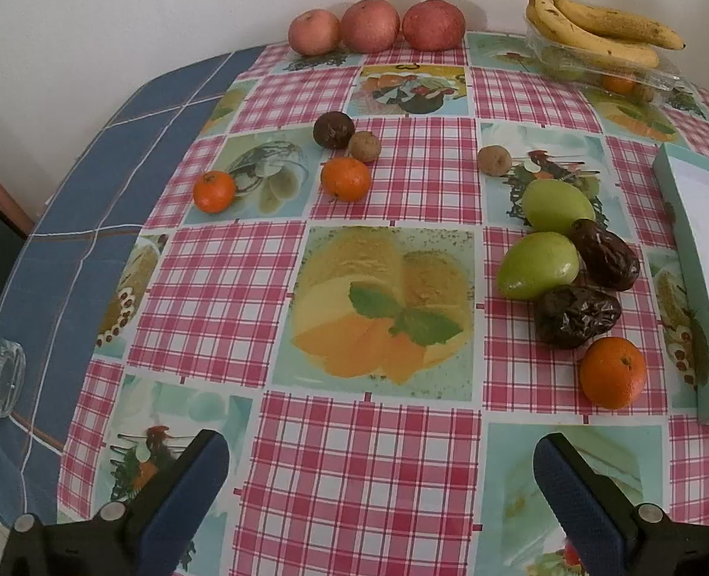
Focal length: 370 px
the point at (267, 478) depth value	17.4 cm
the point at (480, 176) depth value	25.8 cm
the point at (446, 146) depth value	27.9 cm
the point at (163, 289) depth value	25.7 cm
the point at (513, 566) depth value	12.9 cm
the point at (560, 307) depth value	16.3 cm
